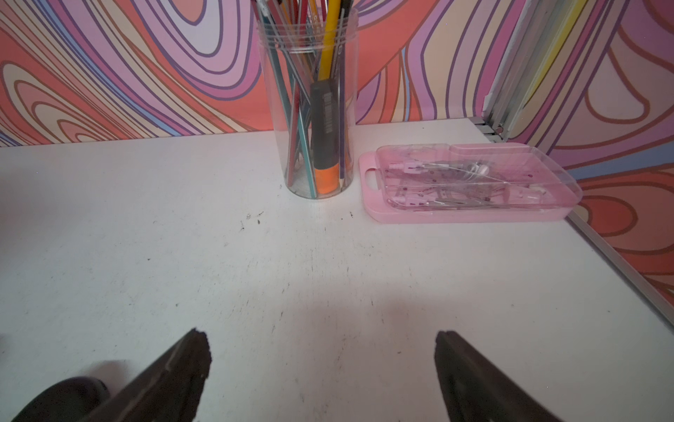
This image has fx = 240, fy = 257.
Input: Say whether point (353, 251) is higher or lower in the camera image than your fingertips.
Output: higher
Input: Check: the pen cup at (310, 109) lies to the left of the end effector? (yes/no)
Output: yes
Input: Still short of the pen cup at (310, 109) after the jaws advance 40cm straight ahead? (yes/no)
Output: no
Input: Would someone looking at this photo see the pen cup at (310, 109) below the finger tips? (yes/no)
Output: no
